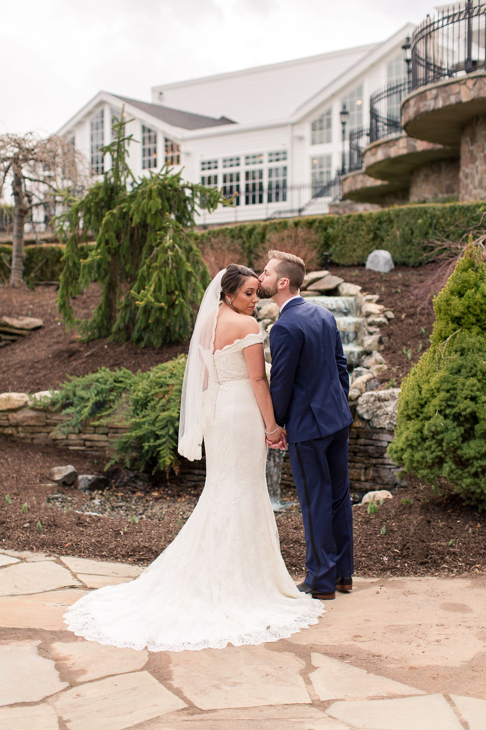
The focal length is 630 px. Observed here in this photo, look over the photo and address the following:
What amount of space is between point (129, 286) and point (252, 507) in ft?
23.0

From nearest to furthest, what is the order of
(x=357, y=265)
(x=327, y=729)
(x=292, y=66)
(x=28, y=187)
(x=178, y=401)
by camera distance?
(x=327, y=729) < (x=178, y=401) < (x=357, y=265) < (x=28, y=187) < (x=292, y=66)

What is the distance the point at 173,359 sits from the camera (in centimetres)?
873

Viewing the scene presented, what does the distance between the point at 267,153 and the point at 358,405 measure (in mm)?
22190

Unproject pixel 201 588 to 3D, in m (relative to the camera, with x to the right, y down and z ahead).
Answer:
(-0.24, 1.26, 3.56)

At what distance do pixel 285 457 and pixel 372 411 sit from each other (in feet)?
3.88

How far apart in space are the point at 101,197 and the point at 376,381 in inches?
207

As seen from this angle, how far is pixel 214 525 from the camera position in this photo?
146 inches

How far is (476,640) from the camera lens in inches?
122

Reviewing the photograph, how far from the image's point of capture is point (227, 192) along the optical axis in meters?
28.4

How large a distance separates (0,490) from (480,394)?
4.58m

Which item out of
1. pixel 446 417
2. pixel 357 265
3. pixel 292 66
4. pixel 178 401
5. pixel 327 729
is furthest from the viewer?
pixel 292 66

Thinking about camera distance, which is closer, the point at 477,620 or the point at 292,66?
the point at 477,620

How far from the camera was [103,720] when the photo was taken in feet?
7.86

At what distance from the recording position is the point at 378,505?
5.73 metres

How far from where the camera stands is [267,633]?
3.25 meters

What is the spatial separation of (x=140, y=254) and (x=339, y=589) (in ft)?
23.8

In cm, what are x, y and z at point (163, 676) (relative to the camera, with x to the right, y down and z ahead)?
(-35, 137, 279)

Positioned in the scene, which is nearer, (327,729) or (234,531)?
(327,729)

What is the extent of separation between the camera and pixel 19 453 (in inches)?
305

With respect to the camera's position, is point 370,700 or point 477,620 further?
point 477,620

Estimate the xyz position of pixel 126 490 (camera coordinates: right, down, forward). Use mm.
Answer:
(-1330, 1421, 7180)

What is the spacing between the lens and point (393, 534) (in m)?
4.85
